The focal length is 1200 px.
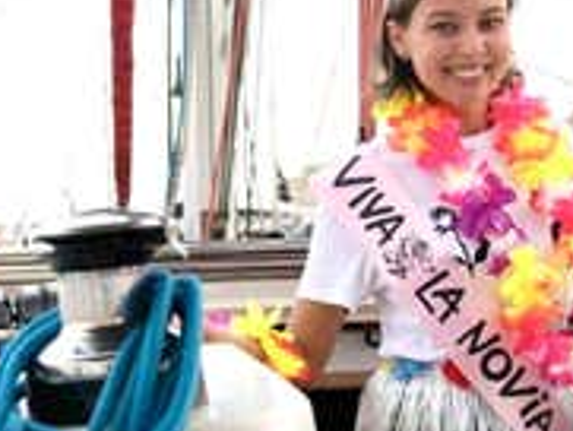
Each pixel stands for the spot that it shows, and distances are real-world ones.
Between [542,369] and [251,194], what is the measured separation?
2.79 metres

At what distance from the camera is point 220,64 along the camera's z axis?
357cm

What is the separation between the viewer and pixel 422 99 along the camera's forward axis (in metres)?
1.81

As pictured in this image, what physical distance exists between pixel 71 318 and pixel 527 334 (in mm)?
958

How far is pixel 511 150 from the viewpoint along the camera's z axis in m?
1.77

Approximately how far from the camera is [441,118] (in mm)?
1779

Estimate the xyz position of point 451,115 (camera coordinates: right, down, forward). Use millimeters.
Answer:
(239, -145, 1782)

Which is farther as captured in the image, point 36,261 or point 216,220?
point 216,220

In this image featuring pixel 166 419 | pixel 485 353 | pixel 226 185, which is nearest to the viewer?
pixel 166 419

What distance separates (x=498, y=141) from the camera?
5.83 feet

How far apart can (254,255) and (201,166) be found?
3.27 feet

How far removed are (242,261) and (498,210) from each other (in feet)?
3.41

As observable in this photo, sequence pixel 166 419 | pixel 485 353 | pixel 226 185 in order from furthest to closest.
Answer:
pixel 226 185 → pixel 485 353 → pixel 166 419

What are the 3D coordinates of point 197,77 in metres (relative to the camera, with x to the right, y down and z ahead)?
(-0.27, -0.41, 3.61)

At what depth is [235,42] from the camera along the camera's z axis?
9.24 ft

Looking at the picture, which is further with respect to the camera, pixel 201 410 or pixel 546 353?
pixel 546 353

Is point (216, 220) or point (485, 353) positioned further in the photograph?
point (216, 220)

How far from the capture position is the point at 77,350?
0.81 metres

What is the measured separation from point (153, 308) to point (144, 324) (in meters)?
0.01

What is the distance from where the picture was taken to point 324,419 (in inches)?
108

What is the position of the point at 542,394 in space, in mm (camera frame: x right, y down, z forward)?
(366, 257, 1733)

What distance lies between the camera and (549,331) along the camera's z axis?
66.9 inches

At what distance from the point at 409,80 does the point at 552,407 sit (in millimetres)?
526
